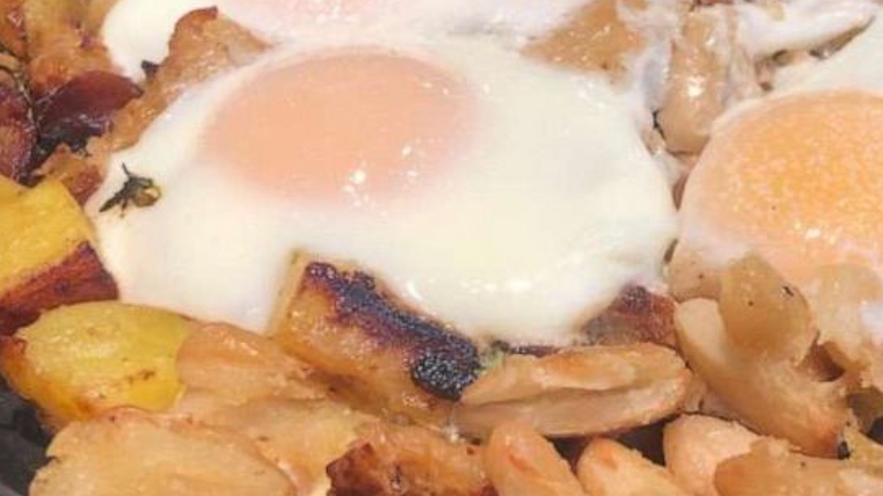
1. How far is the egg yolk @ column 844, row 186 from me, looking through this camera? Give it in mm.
346mm
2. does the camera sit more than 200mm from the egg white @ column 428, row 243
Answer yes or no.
yes
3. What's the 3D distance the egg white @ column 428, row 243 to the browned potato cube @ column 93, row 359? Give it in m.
0.053m
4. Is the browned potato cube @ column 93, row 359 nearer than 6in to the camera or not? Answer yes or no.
no
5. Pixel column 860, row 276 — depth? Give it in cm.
33.1cm
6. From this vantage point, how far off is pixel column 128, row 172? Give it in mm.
352mm
